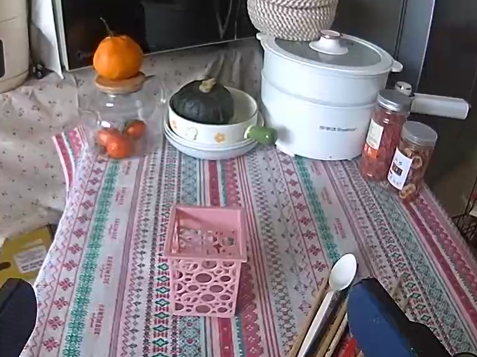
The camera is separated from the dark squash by 24.7in.
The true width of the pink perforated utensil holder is 2.8in.
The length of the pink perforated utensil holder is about 4.7in.
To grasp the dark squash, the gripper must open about 4.1in.
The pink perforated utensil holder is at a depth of 15.0in.
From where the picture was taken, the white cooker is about 22.6in away.
